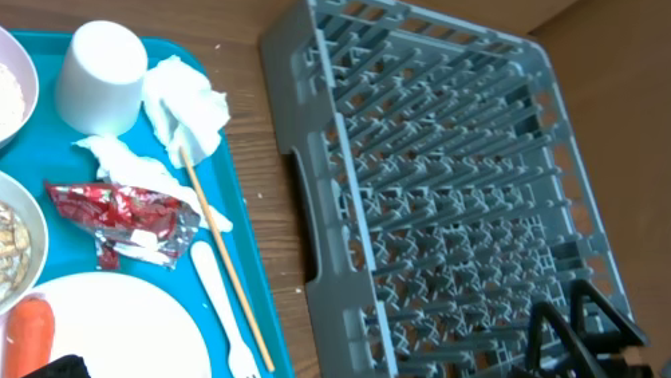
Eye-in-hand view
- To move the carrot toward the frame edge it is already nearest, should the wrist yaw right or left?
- Right
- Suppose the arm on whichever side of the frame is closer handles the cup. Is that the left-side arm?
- Yes
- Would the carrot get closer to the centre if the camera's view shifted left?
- Yes
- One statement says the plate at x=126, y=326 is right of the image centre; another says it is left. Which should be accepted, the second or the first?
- The second
